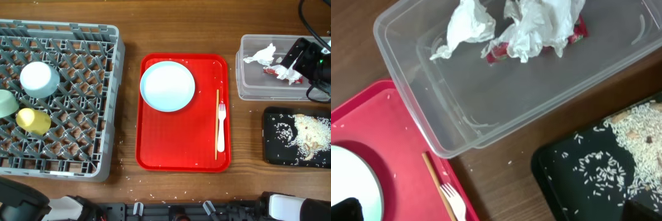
(1) What's the range from the camera to the red wrapper at 495,53?
[A] 36 centimetres
[B] 52 centimetres
[C] 77 centimetres
[D] 24 centimetres
Solution: A
